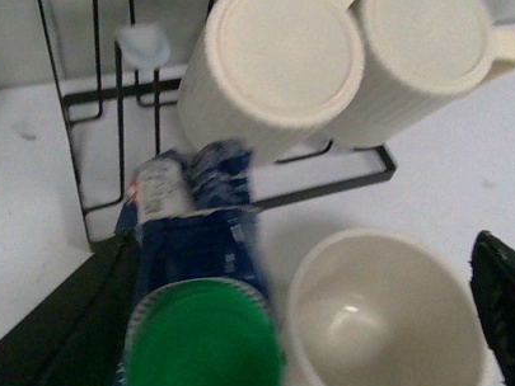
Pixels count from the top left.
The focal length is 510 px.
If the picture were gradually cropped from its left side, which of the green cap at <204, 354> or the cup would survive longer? the cup
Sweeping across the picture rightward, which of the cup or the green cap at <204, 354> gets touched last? the cup
